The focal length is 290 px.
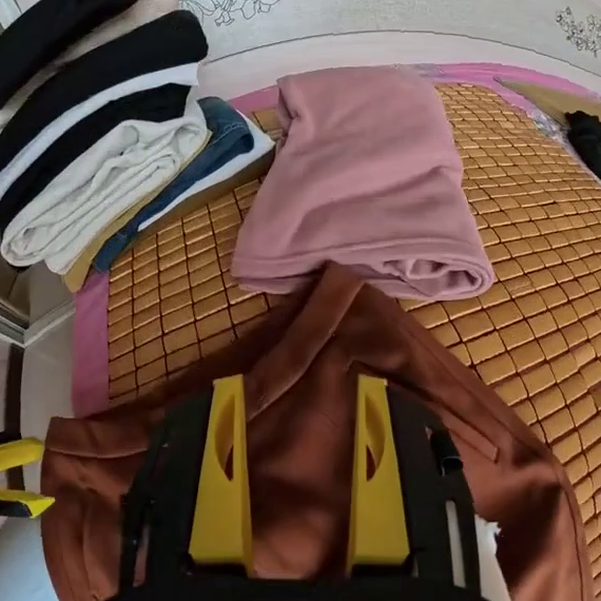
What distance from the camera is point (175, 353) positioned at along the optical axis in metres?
0.28

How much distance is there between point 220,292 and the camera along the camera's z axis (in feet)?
1.00

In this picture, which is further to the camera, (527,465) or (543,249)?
(543,249)

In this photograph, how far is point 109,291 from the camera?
34.8cm

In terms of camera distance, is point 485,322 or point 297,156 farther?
point 297,156

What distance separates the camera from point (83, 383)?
0.29 meters

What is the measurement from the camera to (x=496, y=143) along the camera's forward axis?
0.41 m

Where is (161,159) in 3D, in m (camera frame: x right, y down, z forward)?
(-0.152, -0.166, 0.304)

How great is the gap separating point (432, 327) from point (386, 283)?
5.8cm

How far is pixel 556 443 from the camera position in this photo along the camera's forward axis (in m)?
0.18

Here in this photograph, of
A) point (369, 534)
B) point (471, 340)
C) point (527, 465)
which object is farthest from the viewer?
point (471, 340)

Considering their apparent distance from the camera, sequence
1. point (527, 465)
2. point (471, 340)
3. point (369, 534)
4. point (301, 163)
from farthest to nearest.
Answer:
point (301, 163), point (471, 340), point (527, 465), point (369, 534)

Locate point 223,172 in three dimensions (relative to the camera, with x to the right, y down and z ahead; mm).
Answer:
(-97, -168, 366)

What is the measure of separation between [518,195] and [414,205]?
20.5 centimetres

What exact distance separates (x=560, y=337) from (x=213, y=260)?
1.238ft

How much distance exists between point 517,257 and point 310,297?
0.24 metres

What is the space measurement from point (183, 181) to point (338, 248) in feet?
0.74

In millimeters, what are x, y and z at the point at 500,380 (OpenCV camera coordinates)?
(176, 60, 218)

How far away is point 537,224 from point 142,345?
0.49 m

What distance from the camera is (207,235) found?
1.182 ft

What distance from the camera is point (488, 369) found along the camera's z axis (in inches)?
8.82

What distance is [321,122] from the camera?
0.33 meters

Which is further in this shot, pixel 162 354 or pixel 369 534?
pixel 162 354
